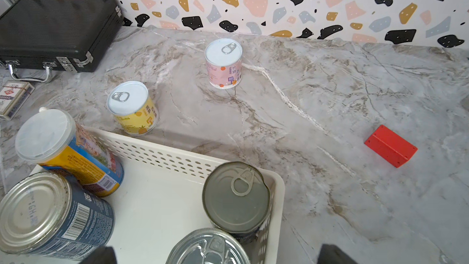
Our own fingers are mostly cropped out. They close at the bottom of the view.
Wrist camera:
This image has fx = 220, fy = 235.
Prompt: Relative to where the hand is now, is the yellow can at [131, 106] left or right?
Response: Left.

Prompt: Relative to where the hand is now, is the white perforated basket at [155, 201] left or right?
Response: Left.

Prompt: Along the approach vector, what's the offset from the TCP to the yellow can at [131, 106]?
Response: 29.2 cm.

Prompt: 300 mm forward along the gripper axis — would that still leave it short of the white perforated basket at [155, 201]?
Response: No.

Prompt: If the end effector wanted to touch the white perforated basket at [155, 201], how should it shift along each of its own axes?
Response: Left by 10.3 cm / down by 16.0 cm / forward by 20.2 cm.

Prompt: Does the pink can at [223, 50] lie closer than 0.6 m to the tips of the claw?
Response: Yes.

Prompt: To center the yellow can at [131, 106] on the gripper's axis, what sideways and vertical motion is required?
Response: Left by 15.4 cm / down by 4.2 cm.

